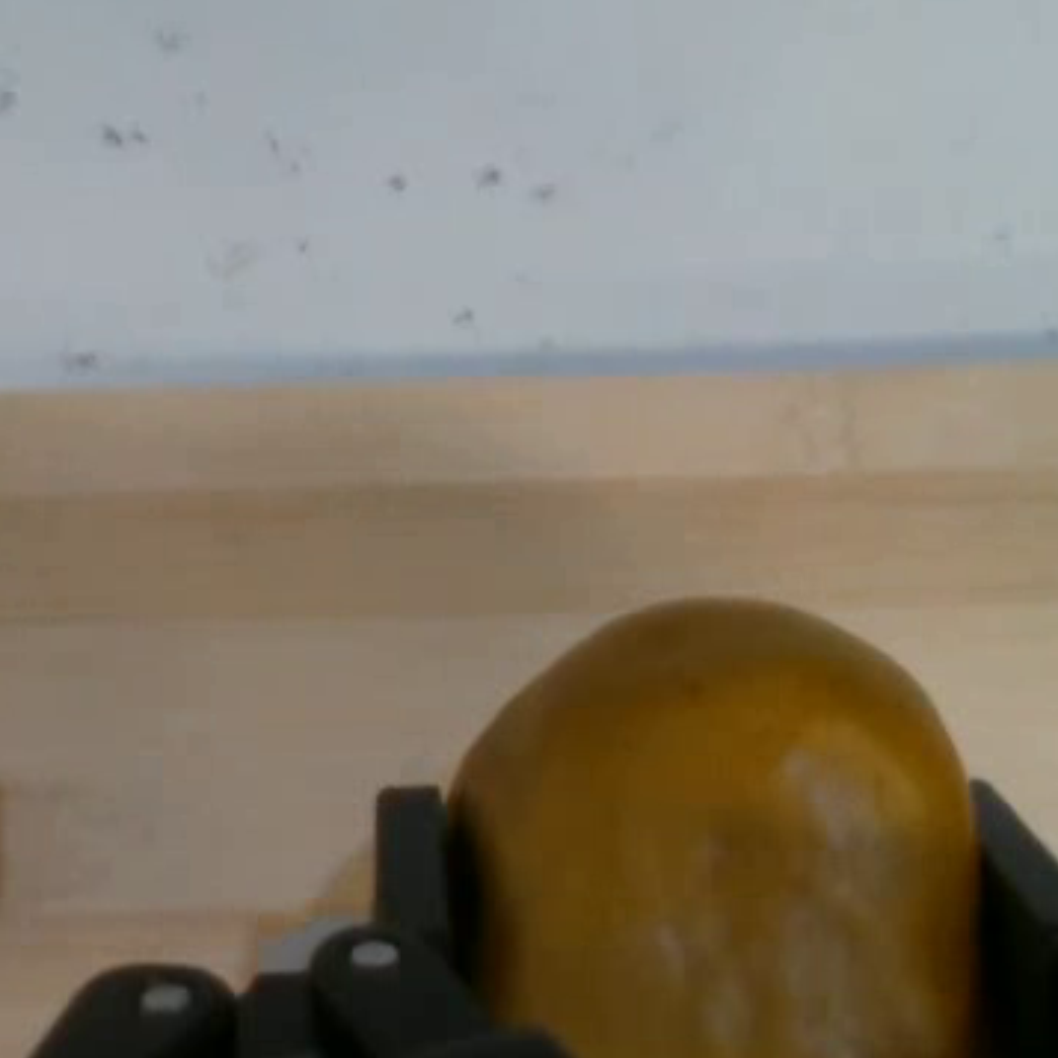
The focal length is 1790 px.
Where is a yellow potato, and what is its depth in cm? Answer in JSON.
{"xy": [733, 881], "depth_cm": 15.5}
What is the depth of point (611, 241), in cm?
35.1
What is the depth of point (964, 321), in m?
0.345
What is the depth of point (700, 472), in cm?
31.5
